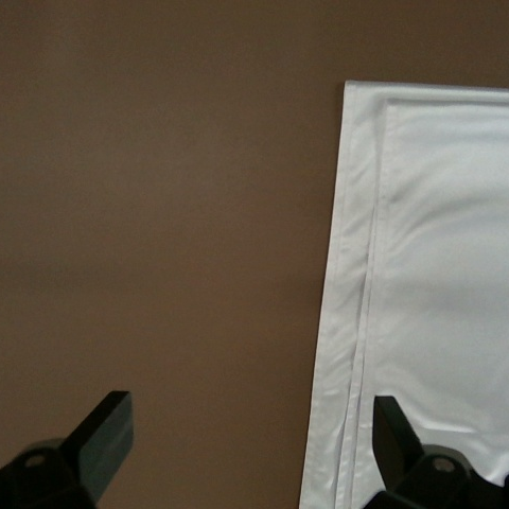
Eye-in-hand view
Q: Figure out whether the cloth at (470, 292) lies left or right of the hand.
A: right
Q: Along the approach vector, what's the offset from the TCP to the cloth at (470, 292)? Use centimeters. Roughly is fine. Just the number.
A: 27
